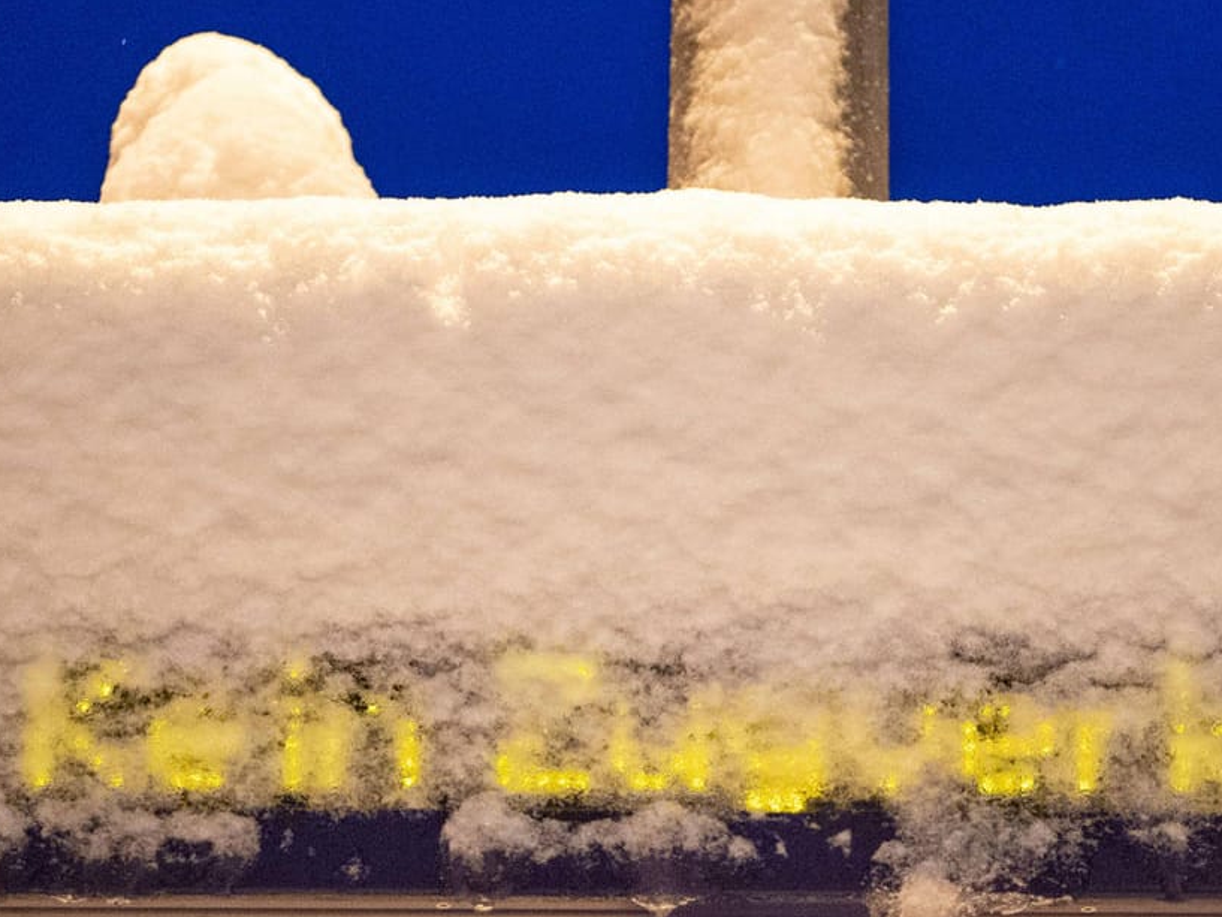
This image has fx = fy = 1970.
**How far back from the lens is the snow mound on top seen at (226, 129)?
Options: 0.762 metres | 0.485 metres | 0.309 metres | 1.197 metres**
1.197 metres

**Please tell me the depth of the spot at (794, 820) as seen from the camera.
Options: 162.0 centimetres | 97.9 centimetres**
97.9 centimetres

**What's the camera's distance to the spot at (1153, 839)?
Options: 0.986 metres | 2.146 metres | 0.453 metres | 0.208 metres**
0.986 metres

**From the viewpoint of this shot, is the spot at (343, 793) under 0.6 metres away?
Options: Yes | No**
No

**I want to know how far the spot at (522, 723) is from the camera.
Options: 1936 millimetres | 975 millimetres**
975 millimetres

